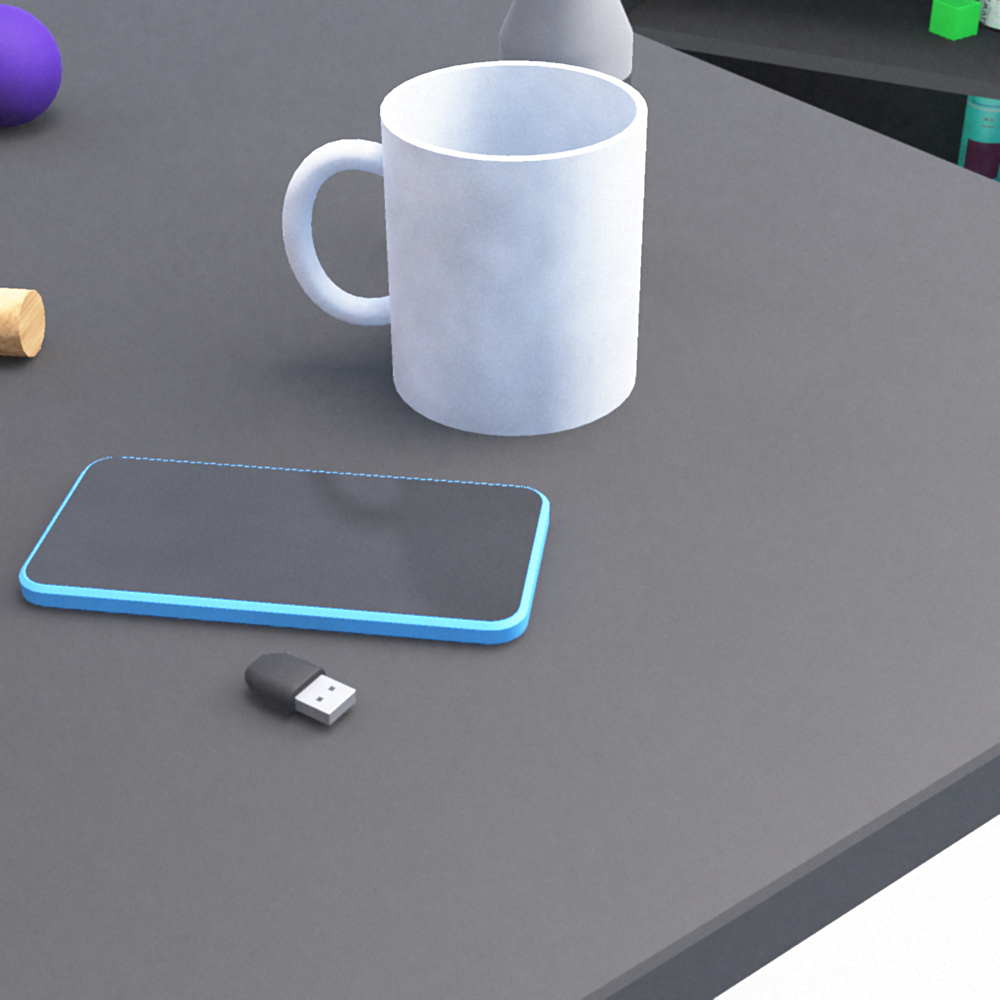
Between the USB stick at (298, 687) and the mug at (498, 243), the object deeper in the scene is the mug.
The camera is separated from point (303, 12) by 97 centimeters.
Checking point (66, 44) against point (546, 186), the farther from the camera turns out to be point (66, 44).
